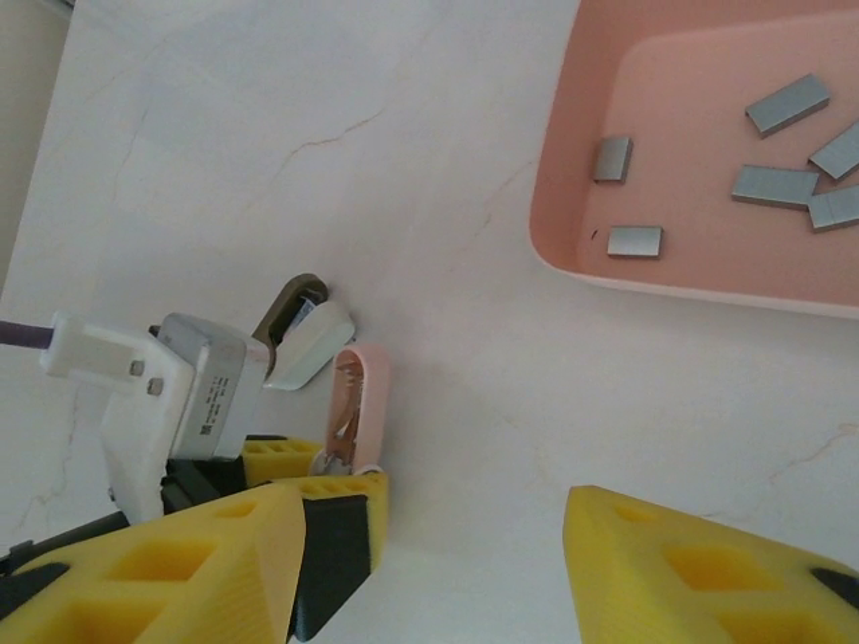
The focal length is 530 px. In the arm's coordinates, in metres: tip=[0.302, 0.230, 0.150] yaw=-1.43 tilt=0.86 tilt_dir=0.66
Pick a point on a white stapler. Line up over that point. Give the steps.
White stapler: pixel (312, 346)
Spot straight below the gripper: (607, 481)
Offset right in the image ≈ -0.138 m
Offset up in the image ≈ 0.065 m
Image right, in the arm's axes = (cos(yaw), sin(yaw)) = (cos(-1.43), sin(-1.43)) = (0.140, -0.990)
Image up, in the arm's axes = (-sin(yaw), cos(yaw)) = (0.990, 0.140)
Move = offset right × image right + offset up × image up = -0.138 × (0.140, -0.990) + 0.065 × (0.990, 0.140) = (0.045, 0.146) m
New position = tip + move = (0.302, 0.230) + (0.045, 0.146) = (0.347, 0.376) m
Length of the move = √(0.045² + 0.146²) = 0.153 m
Lined up to begin with (within 0.02 m)? 0.153 ≥ 0.02, so no
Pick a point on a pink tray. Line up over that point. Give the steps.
Pink tray: pixel (571, 201)
Spot straight below the gripper: (607, 481)
Offset right in the image ≈ -0.002 m
Offset up in the image ≈ 0.114 m
Image right, in the arm's axes = (cos(yaw), sin(yaw)) = (cos(-1.43), sin(-1.43)) = (0.140, -0.990)
Image up, in the arm's axes = (-sin(yaw), cos(yaw)) = (0.990, 0.140)
Move = offset right × image right + offset up × image up = -0.002 × (0.140, -0.990) + 0.114 × (0.990, 0.140) = (0.113, 0.018) m
New position = tip + move = (0.302, 0.230) + (0.113, 0.018) = (0.415, 0.248) m
Length of the move = √(0.113² + 0.018²) = 0.114 m
Lined up to begin with (within 0.02 m)? 0.114 ≥ 0.02, so no
